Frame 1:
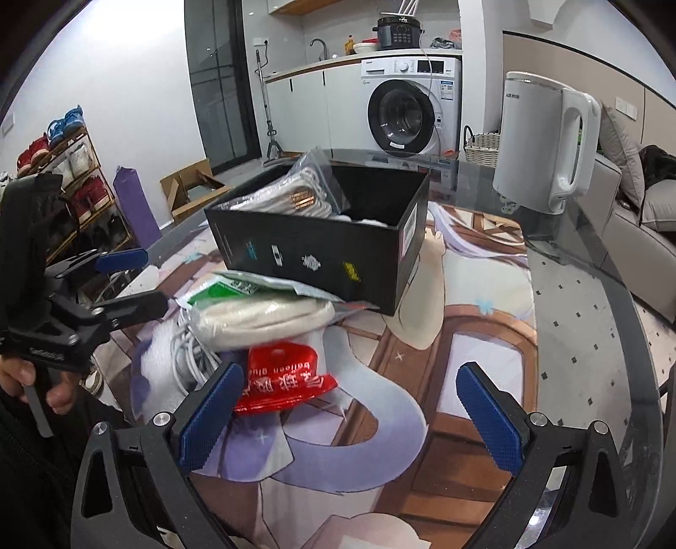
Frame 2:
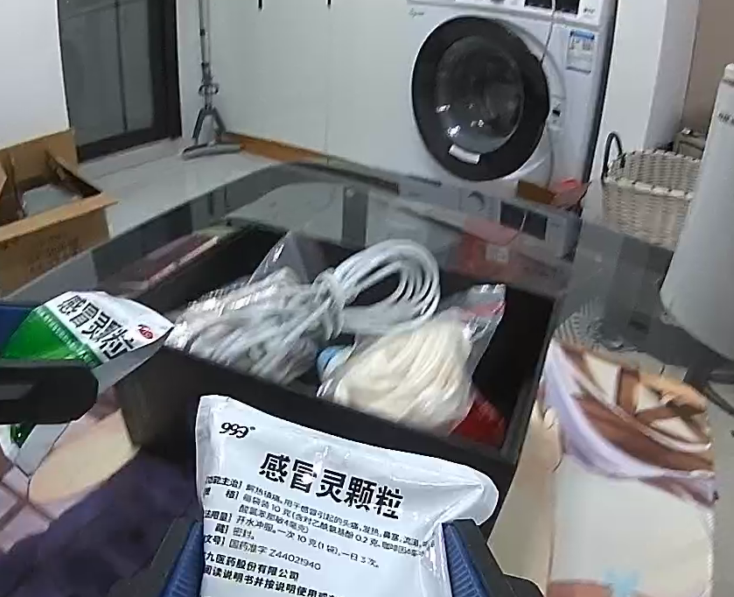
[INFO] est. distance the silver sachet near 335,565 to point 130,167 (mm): 2508
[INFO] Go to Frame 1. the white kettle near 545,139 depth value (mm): 248
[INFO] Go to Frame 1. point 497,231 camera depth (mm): 273
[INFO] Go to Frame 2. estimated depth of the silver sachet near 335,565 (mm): 107
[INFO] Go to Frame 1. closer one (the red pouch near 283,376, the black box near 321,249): red pouch
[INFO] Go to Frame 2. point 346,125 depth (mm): 1955
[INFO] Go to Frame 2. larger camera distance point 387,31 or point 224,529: point 387,31
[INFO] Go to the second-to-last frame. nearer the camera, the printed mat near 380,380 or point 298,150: printed mat near 380,380
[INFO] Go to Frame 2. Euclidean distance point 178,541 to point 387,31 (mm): 1826
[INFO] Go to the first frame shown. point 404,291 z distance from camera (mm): 211
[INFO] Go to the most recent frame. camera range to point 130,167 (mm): 2271
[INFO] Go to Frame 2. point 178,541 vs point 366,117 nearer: point 178,541
